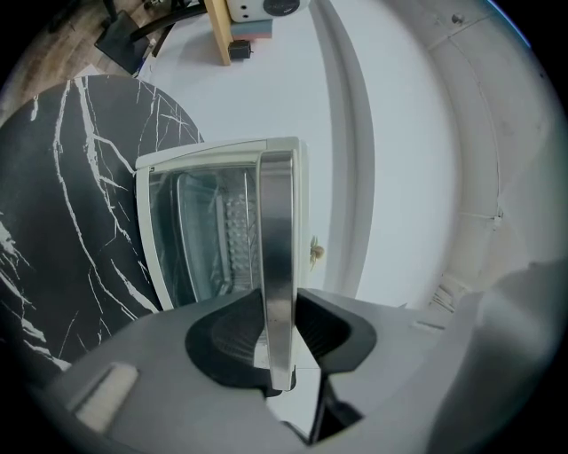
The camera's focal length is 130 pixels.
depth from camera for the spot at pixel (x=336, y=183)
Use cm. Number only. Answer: 70.3
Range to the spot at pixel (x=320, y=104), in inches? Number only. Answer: 23.2
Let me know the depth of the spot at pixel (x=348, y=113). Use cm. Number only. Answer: 61.5
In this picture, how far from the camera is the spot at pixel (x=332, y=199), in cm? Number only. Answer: 72.0
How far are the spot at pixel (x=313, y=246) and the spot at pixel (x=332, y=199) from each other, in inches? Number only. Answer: 19.0
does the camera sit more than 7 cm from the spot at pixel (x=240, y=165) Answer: yes
